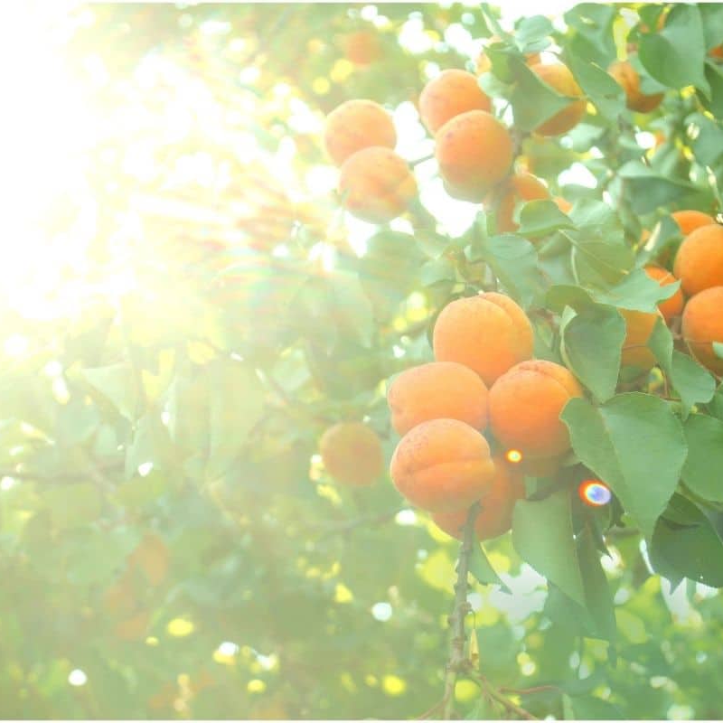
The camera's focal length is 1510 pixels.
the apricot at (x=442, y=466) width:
46mm
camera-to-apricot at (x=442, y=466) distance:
656mm
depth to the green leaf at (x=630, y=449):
633mm
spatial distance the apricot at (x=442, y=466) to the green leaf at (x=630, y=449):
82mm
